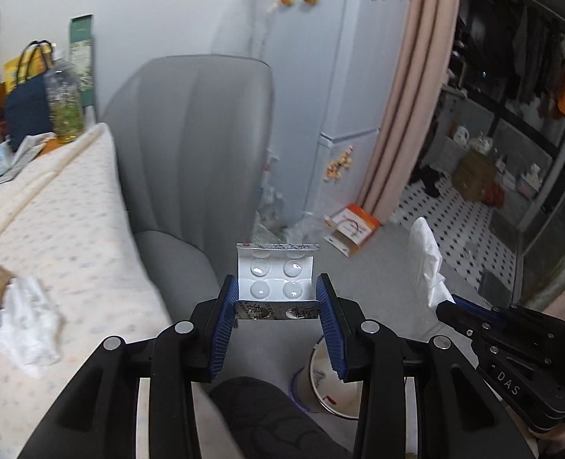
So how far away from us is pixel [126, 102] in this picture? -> 45.5cm
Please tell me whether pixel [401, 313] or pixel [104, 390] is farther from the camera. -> Pixel [401, 313]
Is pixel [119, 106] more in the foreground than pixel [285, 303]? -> No
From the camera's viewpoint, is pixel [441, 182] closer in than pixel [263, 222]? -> No
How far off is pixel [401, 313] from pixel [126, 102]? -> 132.0cm
